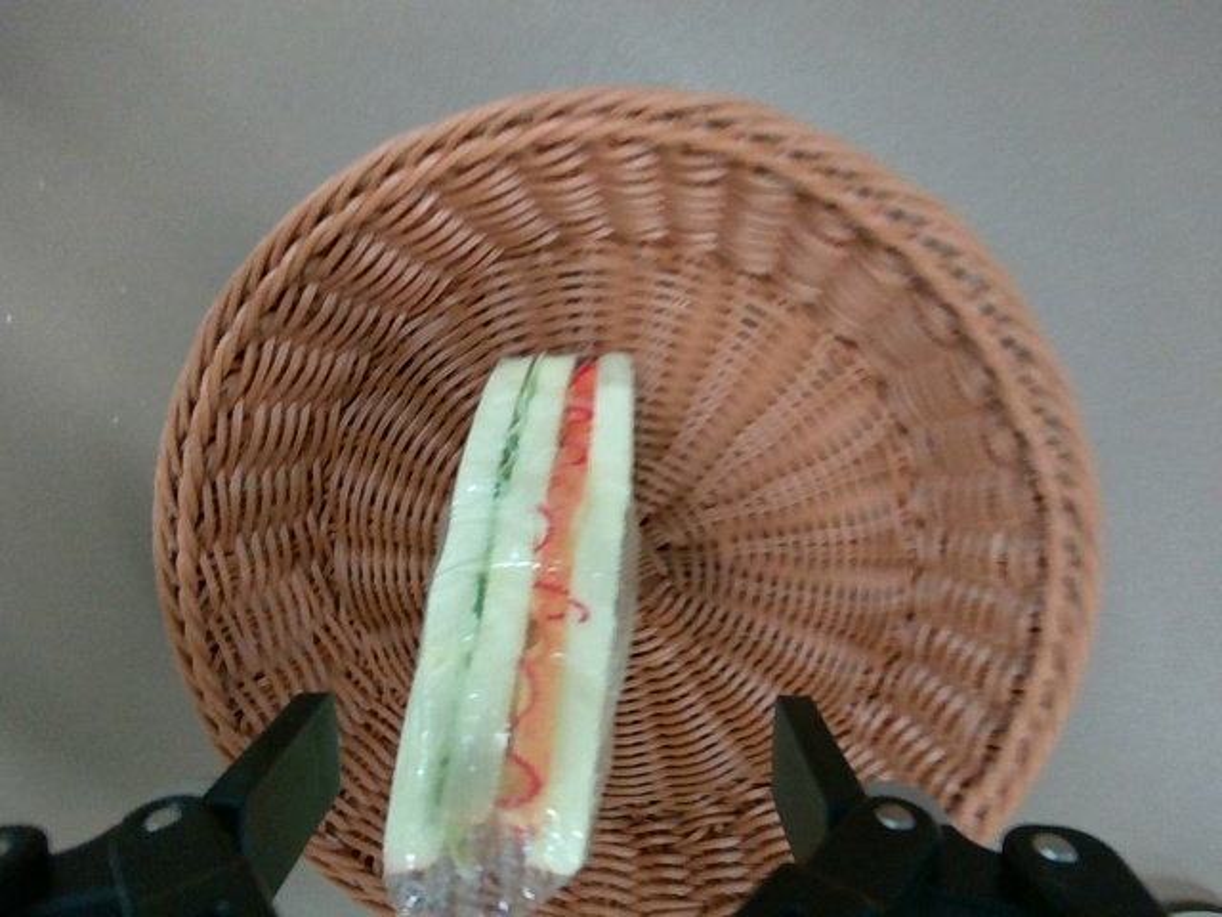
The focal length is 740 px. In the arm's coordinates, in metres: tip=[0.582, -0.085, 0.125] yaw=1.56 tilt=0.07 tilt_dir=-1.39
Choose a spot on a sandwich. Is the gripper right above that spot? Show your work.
Sandwich: pixel (520, 621)
Where the gripper would land: (573, 661)
Gap right in the picture ≈ -0.014 m
Gap up in the picture ≈ 0.008 m
Picture right, in the arm's axes = (cos(yaw), sin(yaw)) = (cos(1.56), sin(1.56)) = (0.011, 1.000)
Picture up, in the arm's axes = (-sin(yaw), cos(yaw)) = (-1.000, 0.011)
Move = gap right * picture right + gap up * picture up = -0.014 * (0.011, 1.000) + 0.008 * (-1.000, 0.011) = (-0.008, -0.014) m
Goal = tip + move = (0.582, -0.085) + (-0.008, -0.014) = (0.574, -0.099) m
Length of the move = sqrt((-0.008)^2 + (-0.014)^2) = 0.016 m
Lined up (within 0.02 m)? 0.016 < 0.02, so yes
